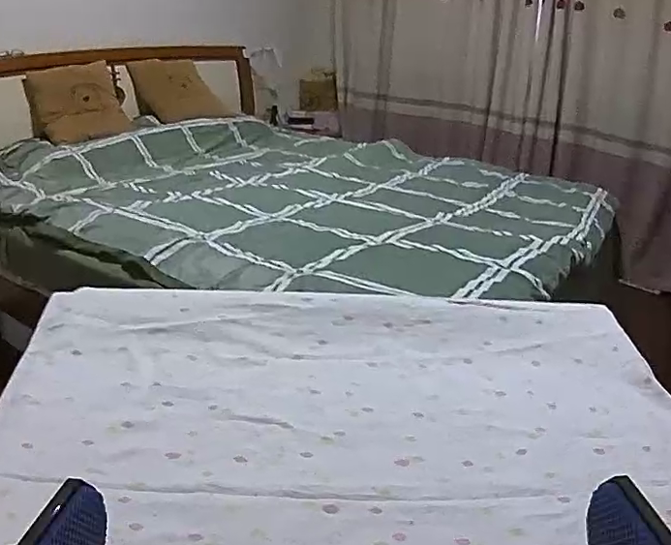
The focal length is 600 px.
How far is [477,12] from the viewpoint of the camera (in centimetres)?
313.7

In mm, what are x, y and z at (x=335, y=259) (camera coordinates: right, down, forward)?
(0, -29, 1340)

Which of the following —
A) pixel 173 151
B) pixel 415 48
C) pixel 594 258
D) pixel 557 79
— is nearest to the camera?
pixel 594 258

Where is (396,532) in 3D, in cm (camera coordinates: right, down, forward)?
(4.0, 16.8, 35.9)

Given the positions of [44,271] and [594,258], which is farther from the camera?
[594,258]

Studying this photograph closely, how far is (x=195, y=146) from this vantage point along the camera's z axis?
2.490 m

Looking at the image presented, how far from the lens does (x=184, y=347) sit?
1.847 ft

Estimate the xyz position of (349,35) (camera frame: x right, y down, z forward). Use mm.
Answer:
(84, -1514, 3588)

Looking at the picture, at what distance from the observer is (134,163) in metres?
2.221

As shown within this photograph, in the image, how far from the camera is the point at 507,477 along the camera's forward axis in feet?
1.361

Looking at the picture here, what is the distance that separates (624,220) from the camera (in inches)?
115.67

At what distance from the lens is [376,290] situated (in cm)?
115.9

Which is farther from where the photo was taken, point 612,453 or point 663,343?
point 663,343

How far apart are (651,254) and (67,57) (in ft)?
10.035

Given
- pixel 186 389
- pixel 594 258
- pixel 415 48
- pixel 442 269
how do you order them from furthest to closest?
pixel 415 48 > pixel 594 258 > pixel 442 269 > pixel 186 389

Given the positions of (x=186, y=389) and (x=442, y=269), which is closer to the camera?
(x=186, y=389)

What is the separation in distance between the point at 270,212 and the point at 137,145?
3.005 feet

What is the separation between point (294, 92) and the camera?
3.845 meters

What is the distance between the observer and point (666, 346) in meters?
2.325

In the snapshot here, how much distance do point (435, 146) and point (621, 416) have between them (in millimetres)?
3125

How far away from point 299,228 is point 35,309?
0.834 meters

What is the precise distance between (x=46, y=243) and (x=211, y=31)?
6.539ft

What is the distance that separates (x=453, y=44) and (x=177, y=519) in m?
3.366
